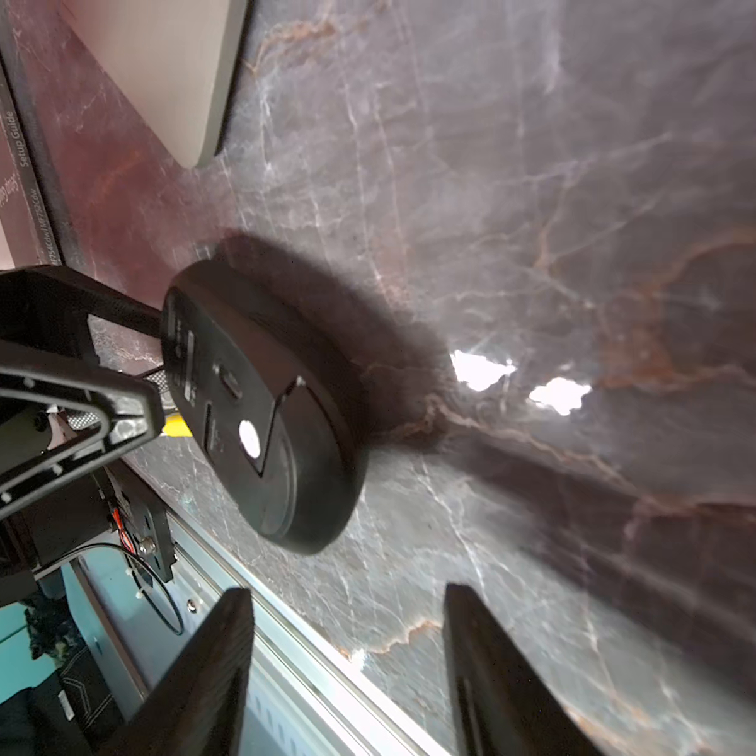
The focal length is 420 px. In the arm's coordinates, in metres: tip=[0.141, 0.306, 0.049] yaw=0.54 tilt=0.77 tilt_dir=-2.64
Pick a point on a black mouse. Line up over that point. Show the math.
Black mouse: at (269, 406)
Going straight down, the gripper lands at: (440, 515)
Gap right in the image ≈ -0.032 m
Gap up in the image ≈ 0.033 m
Image right, in the arm's axes = (cos(yaw), sin(yaw)) = (cos(0.54), sin(0.54)) = (0.858, 0.514)
Image up, in the arm's axes = (-sin(yaw), cos(yaw)) = (-0.514, 0.858)
Move = gap right × image right + gap up × image up = -0.032 × (0.858, 0.514) + 0.033 × (-0.514, 0.858) = (-0.044, 0.012) m
New position = tip + move = (0.141, 0.306) + (-0.044, 0.012) = (0.097, 0.318) m
Distance to move = √((-0.044)² + 0.012²) = 0.046 m
Lined up already (within 0.02 m)? 0.046 ≥ 0.02, so no
